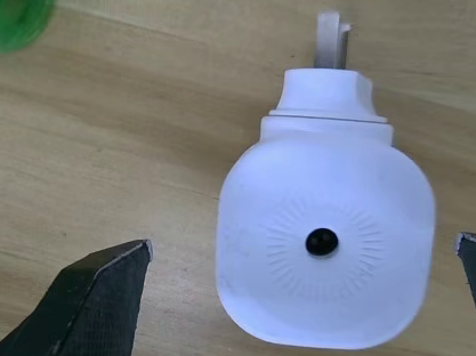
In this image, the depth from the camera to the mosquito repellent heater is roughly 106 mm.
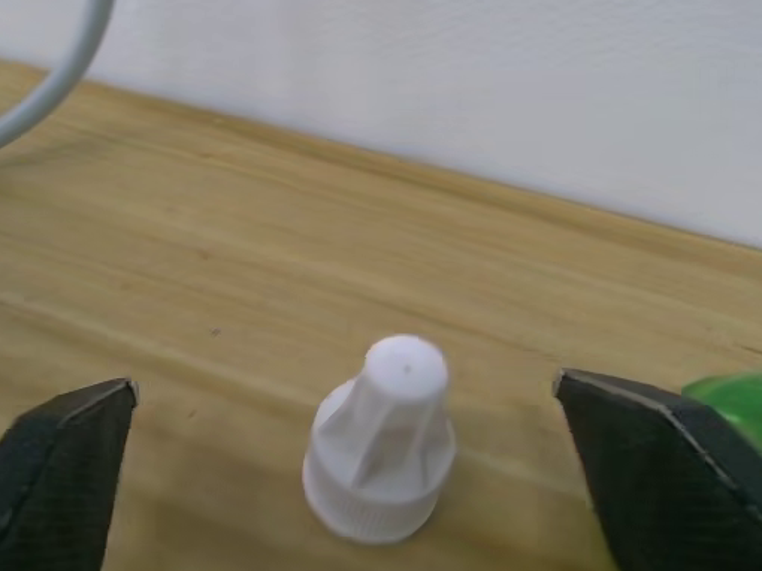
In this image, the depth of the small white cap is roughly 89 mm.
